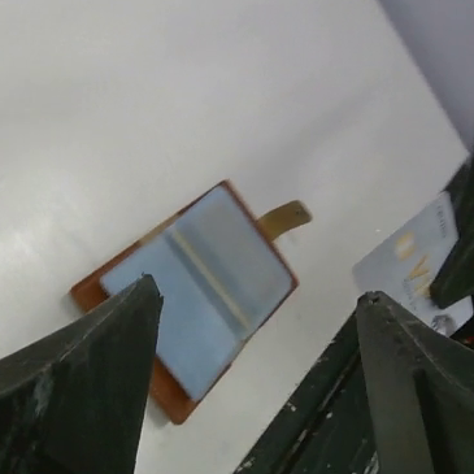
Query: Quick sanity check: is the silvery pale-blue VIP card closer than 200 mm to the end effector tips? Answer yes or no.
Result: yes
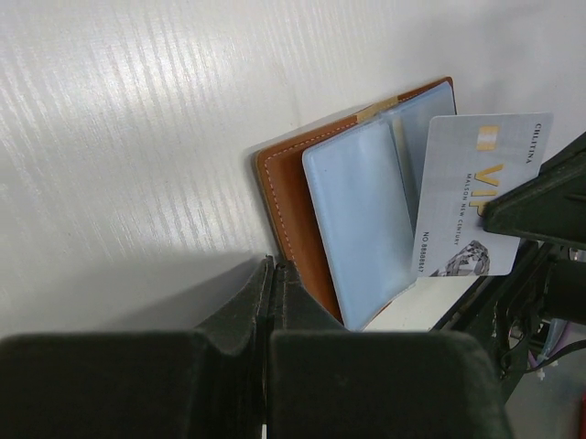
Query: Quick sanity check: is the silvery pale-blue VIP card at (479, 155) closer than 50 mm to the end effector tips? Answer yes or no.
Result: no
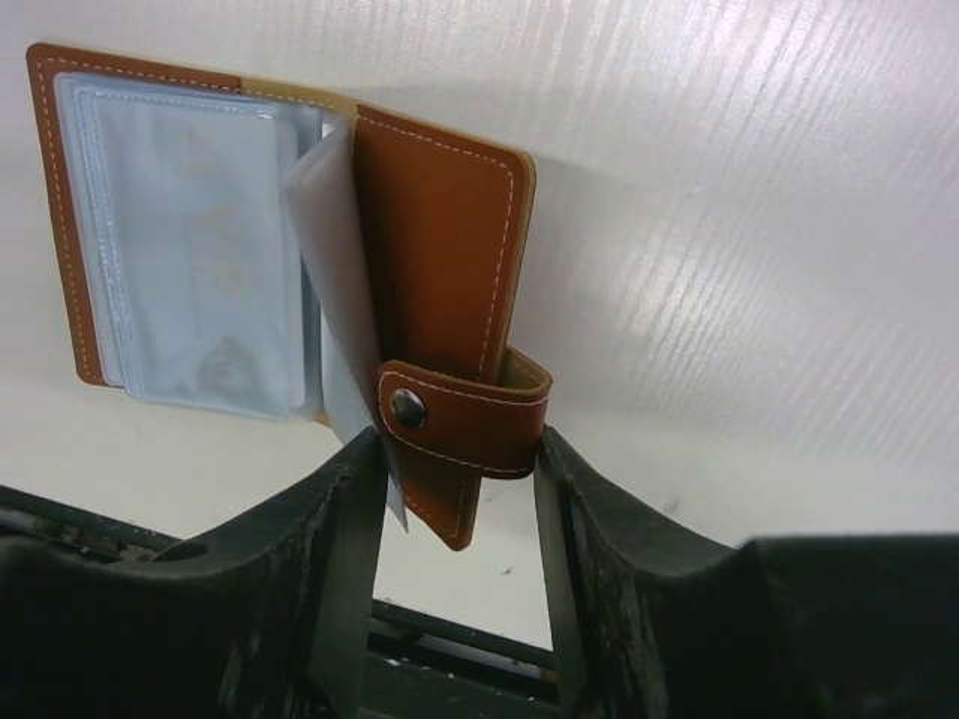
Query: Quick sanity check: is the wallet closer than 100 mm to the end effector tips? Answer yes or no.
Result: yes
